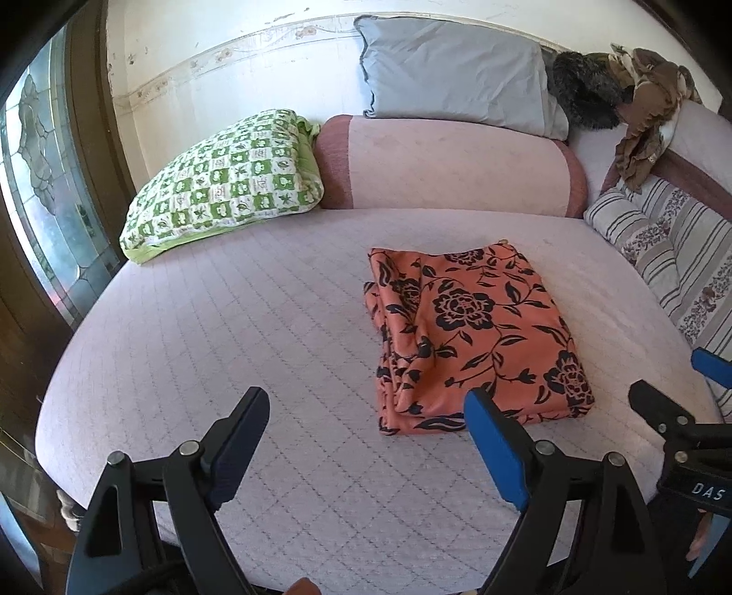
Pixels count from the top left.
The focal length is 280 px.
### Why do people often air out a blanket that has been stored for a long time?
Airing it out helps get rid of musty smells and any dampness.

### Do you think the surface at (x=523, y=356) or the green checked pillow at (x=224, y=183) is closer to the camera?
surface at (x=523, y=356)

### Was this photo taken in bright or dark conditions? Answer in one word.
Bright

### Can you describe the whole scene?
A folded orange cloth with black flowers lies on a pale, quilted bed or sofa. Pillows and cushions are arranged around the back and side, with some dark and brown fabric piled on the right, and a leaded glass panel is on the left. Black gripper fingers, some with blue pads, reach in from the bottom and right.

### Is it the case that the surface at (x=604, y=276) lies farther from the camera than the lilac quilted bed at (x=256, y=330)? Write 1 for yes and 0 for no.
1

### What is the distance between the camera and the surface at (x=279, y=508) in cm? Number only.
17.8

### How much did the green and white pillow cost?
I can't tell what the pillow cost from a photo.

### Work out how far the pink bolster at (x=449, y=170) is from the camera's viewpoint. Measure in cm. Number only.
55.5

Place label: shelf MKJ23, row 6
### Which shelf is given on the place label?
The label gives shelf MKJ23.

